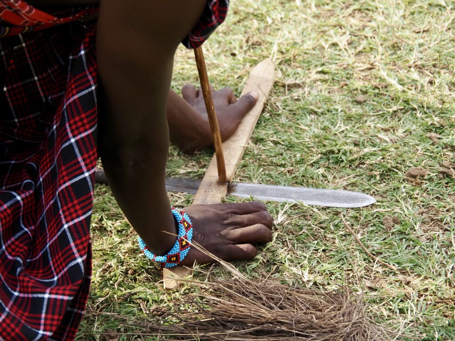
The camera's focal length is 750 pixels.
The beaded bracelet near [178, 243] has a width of 7.5 cm.
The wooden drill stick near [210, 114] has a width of 1.3 cm.
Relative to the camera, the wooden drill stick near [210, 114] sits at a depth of 115.0 cm.
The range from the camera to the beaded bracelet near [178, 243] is 107.5 cm.
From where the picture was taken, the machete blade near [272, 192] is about 121.1 cm away.
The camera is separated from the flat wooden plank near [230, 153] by 128.4 cm.
